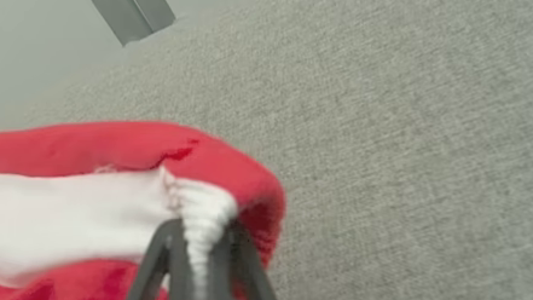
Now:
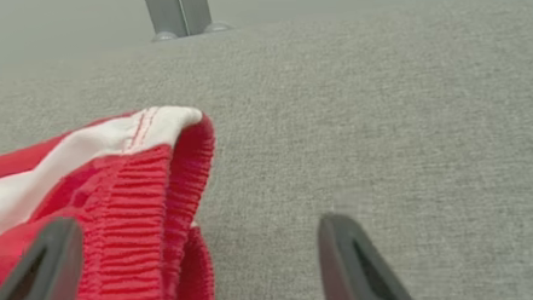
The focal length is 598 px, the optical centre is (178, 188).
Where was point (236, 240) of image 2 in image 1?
hidden
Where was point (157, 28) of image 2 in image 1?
[122, 38]
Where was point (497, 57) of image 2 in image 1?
out of view
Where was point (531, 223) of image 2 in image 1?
[519, 185]
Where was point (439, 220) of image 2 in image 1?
[401, 210]
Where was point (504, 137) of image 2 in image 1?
[469, 75]
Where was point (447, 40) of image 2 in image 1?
out of view
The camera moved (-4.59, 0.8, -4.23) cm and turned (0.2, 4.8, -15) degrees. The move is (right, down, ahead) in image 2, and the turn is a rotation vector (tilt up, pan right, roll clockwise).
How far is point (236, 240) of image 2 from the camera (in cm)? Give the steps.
Match in image 1: hidden, so can't triangulate
Depth by eye ≈ 21.2 cm
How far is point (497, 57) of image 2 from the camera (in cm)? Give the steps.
Match in image 1: out of view, so can't triangulate
Depth by eye ≈ 26.6 cm
